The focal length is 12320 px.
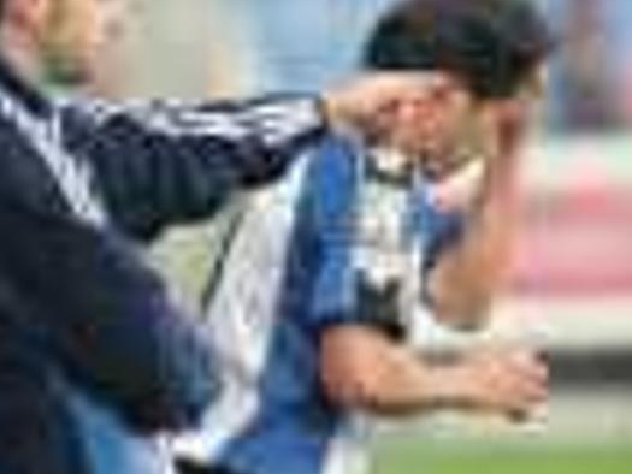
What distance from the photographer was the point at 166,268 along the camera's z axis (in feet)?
61.0

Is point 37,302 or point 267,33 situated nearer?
point 37,302

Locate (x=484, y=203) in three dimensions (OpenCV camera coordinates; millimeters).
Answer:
(245, -48, 17938)

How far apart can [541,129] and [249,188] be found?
96.6 feet

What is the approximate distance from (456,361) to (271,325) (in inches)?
14.5

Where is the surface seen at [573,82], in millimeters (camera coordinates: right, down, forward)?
(999, -600, 47814)

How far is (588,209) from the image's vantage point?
46.2 metres

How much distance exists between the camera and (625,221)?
46378 millimetres

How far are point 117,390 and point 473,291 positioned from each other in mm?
1196

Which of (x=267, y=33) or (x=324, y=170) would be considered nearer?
(x=324, y=170)

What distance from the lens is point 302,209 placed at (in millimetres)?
17266

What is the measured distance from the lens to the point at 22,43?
56.1ft

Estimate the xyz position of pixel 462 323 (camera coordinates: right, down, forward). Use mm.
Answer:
(214, 125, 17954)

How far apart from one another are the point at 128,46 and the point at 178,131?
921 inches

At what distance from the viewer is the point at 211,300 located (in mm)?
17344

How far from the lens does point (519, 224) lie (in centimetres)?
4547

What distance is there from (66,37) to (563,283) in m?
29.3

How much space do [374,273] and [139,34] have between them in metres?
25.6

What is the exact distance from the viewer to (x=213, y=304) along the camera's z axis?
17.3 m

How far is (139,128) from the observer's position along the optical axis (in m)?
17.3
